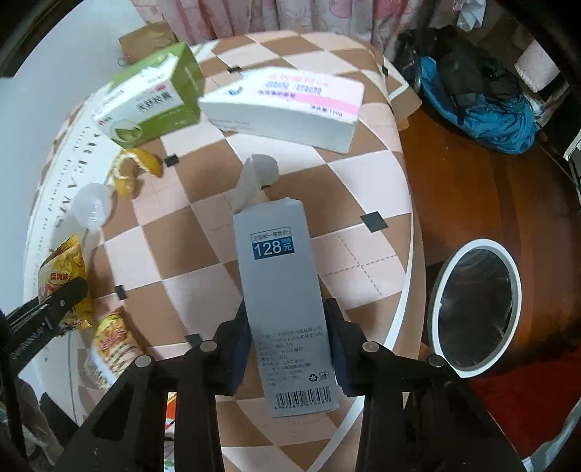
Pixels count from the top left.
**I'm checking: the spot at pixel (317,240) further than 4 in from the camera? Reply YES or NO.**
YES

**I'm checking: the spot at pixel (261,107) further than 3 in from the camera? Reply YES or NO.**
YES

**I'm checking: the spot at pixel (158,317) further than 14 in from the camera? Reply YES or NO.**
NO

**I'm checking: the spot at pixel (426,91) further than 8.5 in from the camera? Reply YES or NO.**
YES

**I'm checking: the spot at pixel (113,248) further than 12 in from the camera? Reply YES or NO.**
NO

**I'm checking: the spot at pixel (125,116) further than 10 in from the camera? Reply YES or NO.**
NO

